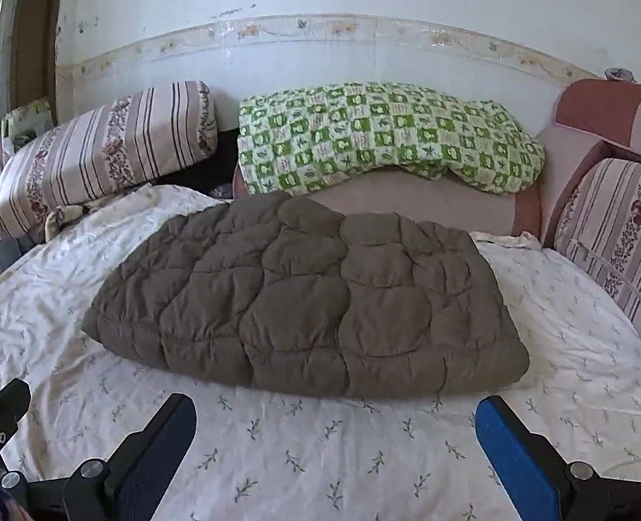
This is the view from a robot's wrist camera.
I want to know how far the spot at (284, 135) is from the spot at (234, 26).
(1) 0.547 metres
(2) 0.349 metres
1
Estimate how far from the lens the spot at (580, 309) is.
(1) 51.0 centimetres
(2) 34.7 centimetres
1
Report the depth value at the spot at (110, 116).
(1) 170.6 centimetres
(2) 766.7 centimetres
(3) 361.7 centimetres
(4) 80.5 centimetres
4
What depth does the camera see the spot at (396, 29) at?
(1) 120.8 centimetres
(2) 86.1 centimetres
2
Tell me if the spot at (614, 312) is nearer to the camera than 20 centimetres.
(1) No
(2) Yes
1
